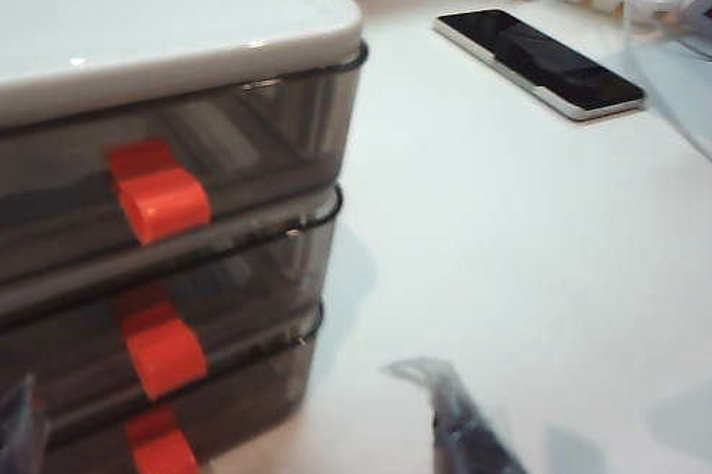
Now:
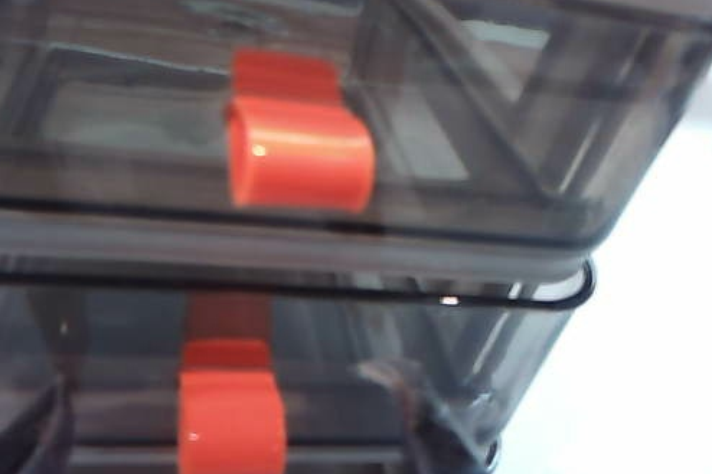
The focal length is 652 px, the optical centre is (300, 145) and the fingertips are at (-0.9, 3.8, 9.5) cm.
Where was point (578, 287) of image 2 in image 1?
[335, 203]
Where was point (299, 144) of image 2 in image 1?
[167, 199]
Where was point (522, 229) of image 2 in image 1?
[296, 186]
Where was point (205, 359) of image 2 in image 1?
[138, 325]
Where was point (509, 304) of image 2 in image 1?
[304, 226]
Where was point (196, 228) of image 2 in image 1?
[117, 253]
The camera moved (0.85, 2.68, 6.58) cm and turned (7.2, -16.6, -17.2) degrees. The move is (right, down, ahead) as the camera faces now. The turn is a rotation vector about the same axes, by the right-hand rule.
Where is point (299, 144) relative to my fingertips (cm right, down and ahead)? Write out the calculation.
Match in image 1: (167, 199)
Lens distortion: small
Without the rotation = (167, 199) rotated by (-7.2, 16.6, 17.2) degrees = (332, 267)
Shift in y = 267 - 144 = 123 px
Pixels from centre = 267 - 145 = 122 px
Depth = (focal length * move down - pixels from centre * move ahead) / shift = (652 * 2.68 - 122 * 6.58) / 123 = (1747.36 - 802.76) / 123 = 944.6 / 123 = 7.7 cm
Right of the camera = (x - centre x) * depth / focal length = (299 - 300) * 7.7 / 652 = 0.0 cm
Down from the camera = (y - centre y) * depth / focal length = (144 - 145) * 7.7 / 652 = 0.0 cm
From the fingertips = (right, down, depth) - fingertips = (0.0, 0.0, 7.7) - (-0.9, 3.8, 9.5) = (0.9, -3.8, -1.8) cm
Would closing now pinch that exact spot? no
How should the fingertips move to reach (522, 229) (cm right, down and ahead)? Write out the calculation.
Match in image 1: (296, 186)
Lens distortion: small
Without the rotation = (296, 186) rotated by (-7.2, 16.6, 17.2) degrees = (463, 298)
Shift in y = 298 - 229 = 69 px
Pixels from centre = 298 - 145 = 153 px
Depth = (focal length * move down - pixels from centre * move ahead) / shift = (652 * 2.68 - 153 * 6.58) / 69 = (1747.36 - 1006.74) / 69 = 740.62 / 69 = 10.7 cm
Right of the camera = (x - centre x) * depth / focal length = (522 - 300) * 10.7 / 652 = 3.6 cm
Down from the camera = (y - centre y) * depth / focal length = (229 - 145) * 10.7 / 652 = 1.4 cm
From the fingertips = (right, down, depth) - fingertips = (3.6, 1.4, 10.7) - (-0.9, 3.8, 9.5) = (4.5, -2.4, 1.2) cm
Would closing now pinch that exact spot? no
